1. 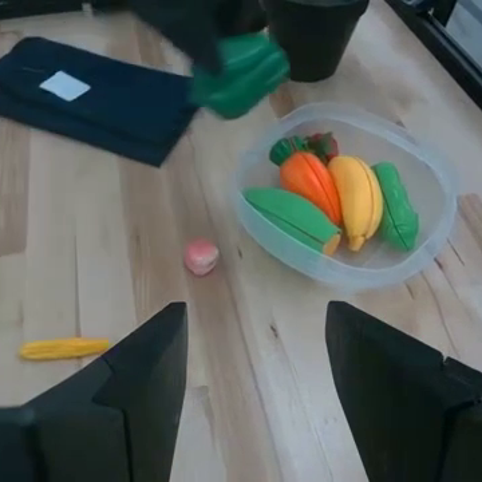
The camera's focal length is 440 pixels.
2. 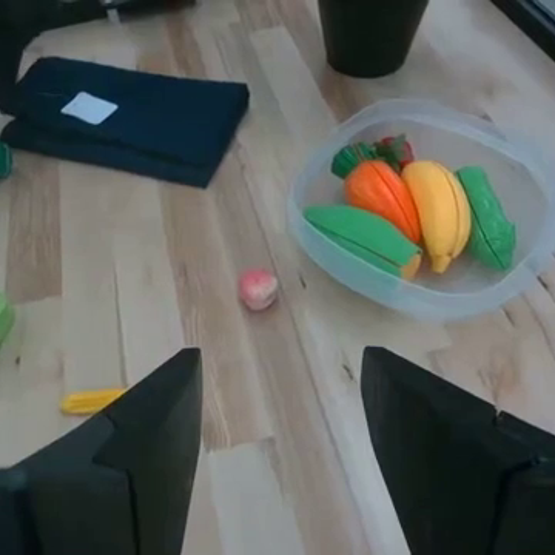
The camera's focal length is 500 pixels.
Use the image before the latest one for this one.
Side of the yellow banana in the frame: right.
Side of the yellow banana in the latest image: right.
